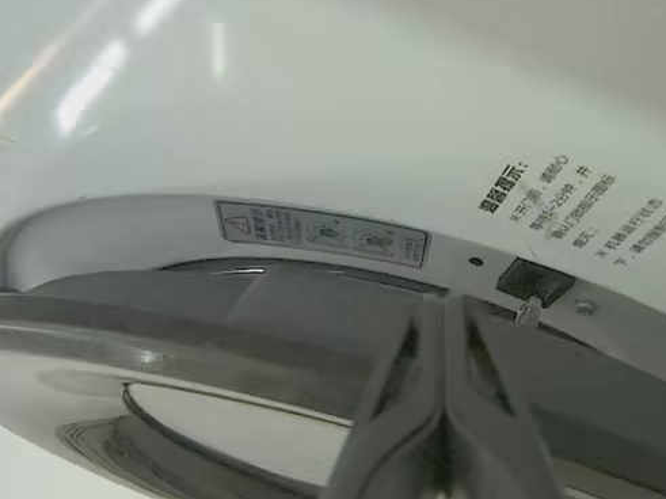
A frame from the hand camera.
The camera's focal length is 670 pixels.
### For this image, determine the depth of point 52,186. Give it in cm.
21.0 centimeters

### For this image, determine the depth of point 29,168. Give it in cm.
20.9 centimeters

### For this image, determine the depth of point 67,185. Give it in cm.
20.4 centimeters

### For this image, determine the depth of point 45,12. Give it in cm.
15.3 centimeters

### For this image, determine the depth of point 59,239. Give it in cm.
22.5 centimeters

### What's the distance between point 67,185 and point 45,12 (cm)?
6.2 centimeters

